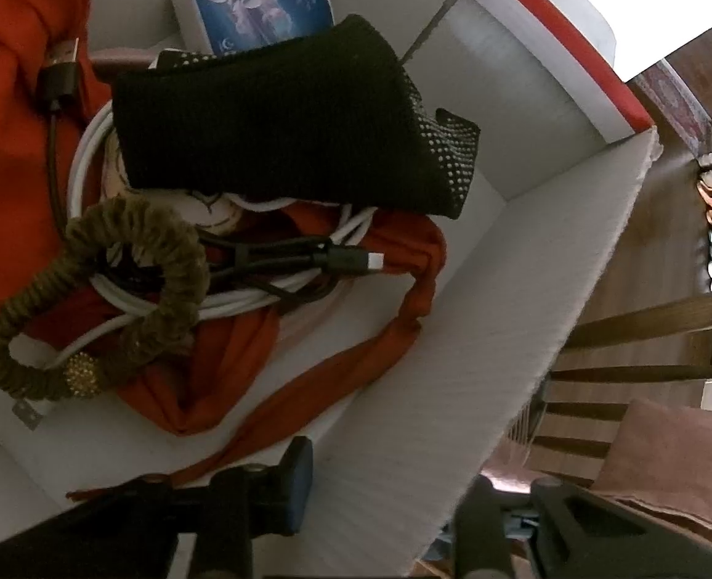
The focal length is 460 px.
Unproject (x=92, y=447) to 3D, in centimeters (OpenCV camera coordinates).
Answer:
(-11.1, 6.3, 15.9)

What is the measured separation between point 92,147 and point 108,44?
9.3 cm

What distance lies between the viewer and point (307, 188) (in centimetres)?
14.0

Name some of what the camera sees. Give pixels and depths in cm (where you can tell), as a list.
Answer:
- brown hair tie [142,292]
- white cardboard box [487,317]: 15.1 cm

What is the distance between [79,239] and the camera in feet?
0.336

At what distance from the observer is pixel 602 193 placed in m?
0.151

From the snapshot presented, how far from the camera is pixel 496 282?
0.562 feet

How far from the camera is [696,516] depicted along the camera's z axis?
0.295m

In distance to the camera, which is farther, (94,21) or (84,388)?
(94,21)

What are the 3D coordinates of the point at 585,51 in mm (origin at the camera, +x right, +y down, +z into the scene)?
(94, -103, 155)

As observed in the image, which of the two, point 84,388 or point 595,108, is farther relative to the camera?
point 595,108

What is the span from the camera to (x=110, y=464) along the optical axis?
16.0 centimetres

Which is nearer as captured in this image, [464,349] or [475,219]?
[464,349]

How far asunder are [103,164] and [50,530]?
11.2 centimetres

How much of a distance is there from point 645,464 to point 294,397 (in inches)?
16.08

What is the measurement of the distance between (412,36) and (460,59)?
2.7 cm

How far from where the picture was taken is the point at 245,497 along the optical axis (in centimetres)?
7.9

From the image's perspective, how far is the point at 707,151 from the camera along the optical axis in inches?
80.06
